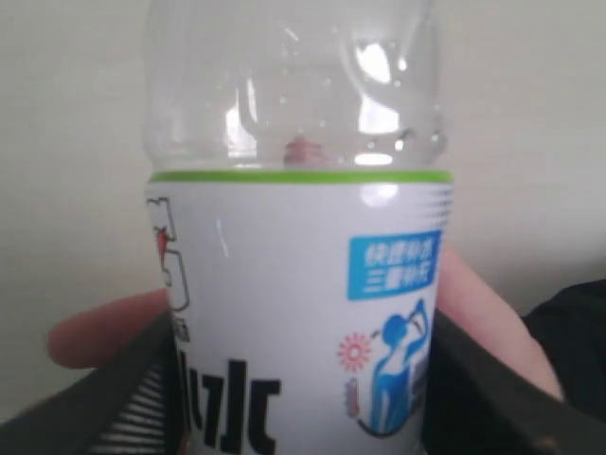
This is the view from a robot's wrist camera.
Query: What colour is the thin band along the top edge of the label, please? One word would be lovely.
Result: Green
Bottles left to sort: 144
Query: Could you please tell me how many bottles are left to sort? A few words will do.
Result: 144 bottles
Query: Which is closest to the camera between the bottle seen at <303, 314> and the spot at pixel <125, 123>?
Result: bottle seen at <303, 314>
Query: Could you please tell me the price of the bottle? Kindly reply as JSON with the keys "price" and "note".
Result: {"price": null, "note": "Sorry, the price can't be told from this photo."}
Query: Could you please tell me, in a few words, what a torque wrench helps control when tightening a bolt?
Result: The tightening torque applied
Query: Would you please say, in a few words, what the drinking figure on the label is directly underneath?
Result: A rectangle with white writing
